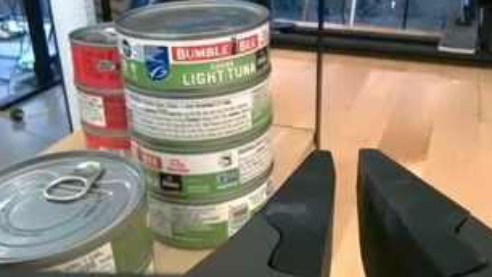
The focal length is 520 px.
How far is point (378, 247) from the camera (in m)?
0.091
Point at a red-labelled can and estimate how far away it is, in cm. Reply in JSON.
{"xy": [94, 39], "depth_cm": 35.0}
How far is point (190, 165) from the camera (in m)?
0.282
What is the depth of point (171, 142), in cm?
27.7
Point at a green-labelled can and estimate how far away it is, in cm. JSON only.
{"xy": [193, 41], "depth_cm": 26.0}
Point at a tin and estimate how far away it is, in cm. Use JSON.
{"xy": [79, 234], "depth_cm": 21.9}
